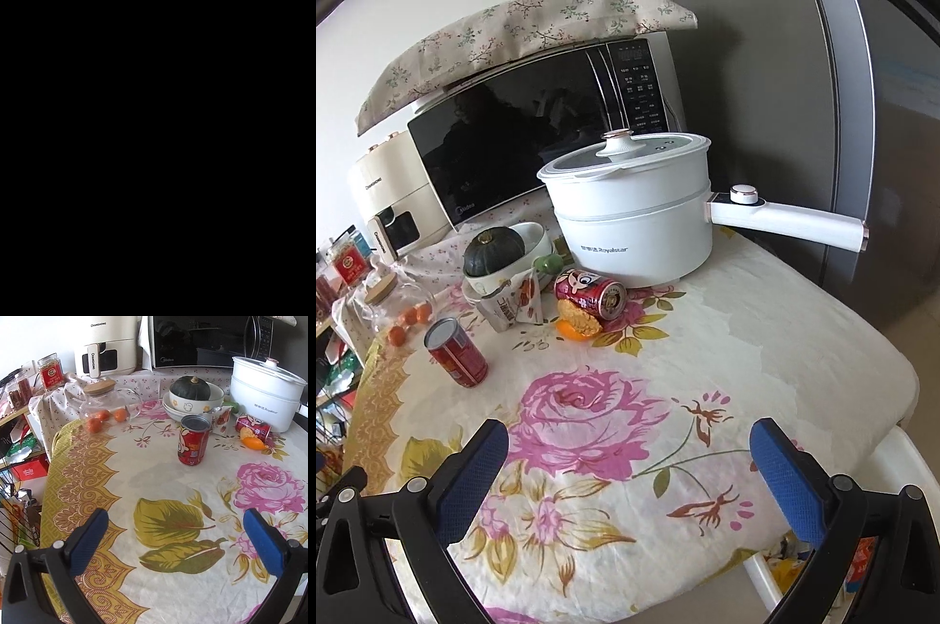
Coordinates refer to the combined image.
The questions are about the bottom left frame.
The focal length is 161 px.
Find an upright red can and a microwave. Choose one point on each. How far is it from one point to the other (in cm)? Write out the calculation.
Upright red can: at (193, 440), depth ≈ 26.2 cm
Microwave: at (206, 339), depth ≈ 38.8 cm
Offset in the image plane ≈ 36.2 cm
Depth offset = 38.8 - 26.2 = 12.6 cm
Distance = √(offset in the image plane² + depth offset²) = √(36.2² + 12.6²) = 38.3 cm
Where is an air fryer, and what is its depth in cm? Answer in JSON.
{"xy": [104, 352], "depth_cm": 39.4}
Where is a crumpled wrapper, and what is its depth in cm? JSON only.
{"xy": [220, 423], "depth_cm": 36.7}
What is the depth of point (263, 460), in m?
0.321
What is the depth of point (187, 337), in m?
0.370
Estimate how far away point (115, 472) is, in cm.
29.6
